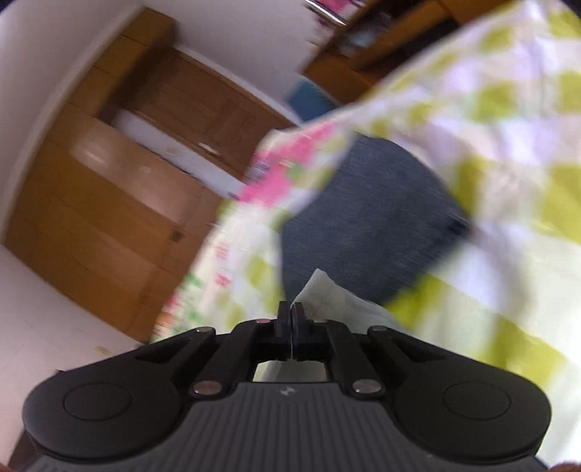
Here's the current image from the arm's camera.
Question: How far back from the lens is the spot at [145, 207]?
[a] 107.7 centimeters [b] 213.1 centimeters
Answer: b

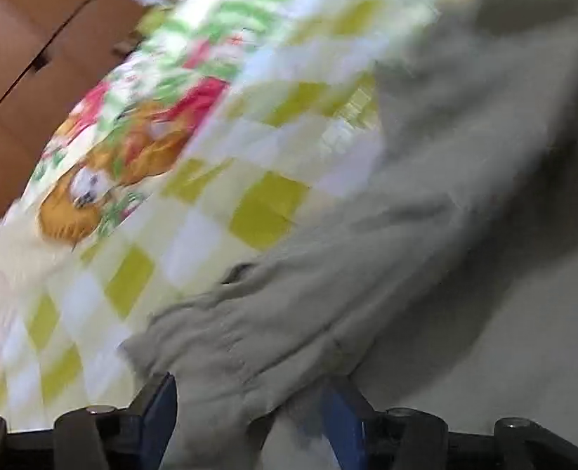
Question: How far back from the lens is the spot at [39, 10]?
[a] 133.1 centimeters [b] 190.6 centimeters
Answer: b

